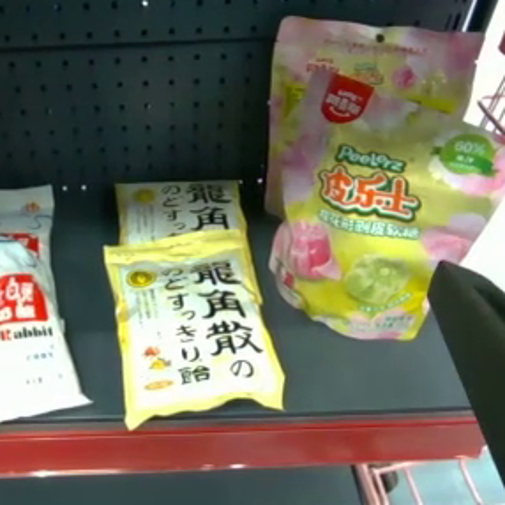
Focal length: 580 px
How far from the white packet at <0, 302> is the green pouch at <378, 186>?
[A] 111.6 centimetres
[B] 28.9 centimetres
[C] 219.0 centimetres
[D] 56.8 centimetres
[B] 28.9 centimetres
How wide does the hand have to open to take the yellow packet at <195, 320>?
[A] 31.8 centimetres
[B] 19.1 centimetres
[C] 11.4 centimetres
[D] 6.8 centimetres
[C] 11.4 centimetres
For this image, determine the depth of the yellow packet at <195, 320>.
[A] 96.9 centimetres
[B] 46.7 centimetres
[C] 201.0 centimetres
[B] 46.7 centimetres
